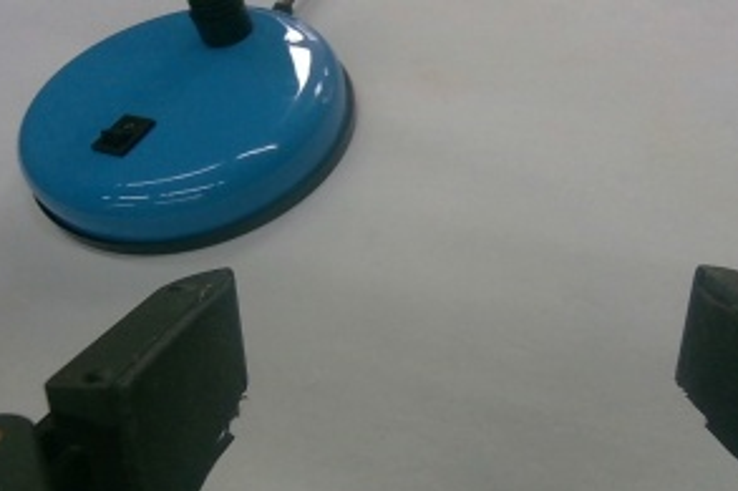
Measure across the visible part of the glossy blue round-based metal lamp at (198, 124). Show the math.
Real size ≈ 13.0 cm
Edge pixels: (36, 195), (339, 64)
Size in pixels = sqrt((339 - 36)^2 + (195 - 64)^2) = 330 px
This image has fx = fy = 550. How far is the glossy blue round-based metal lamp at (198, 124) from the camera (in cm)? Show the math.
Distance = focal length * real size / size in pixels = 550 * 13.0 / 330 = 21.7 cm
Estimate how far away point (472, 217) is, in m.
0.20
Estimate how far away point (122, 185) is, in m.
0.20
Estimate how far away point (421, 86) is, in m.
0.25
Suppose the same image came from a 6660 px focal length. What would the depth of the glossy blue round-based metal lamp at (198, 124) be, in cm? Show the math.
Distance = focal length * real size / size in pixels = 6660 * 13.0 / 330 = 262.4 cm
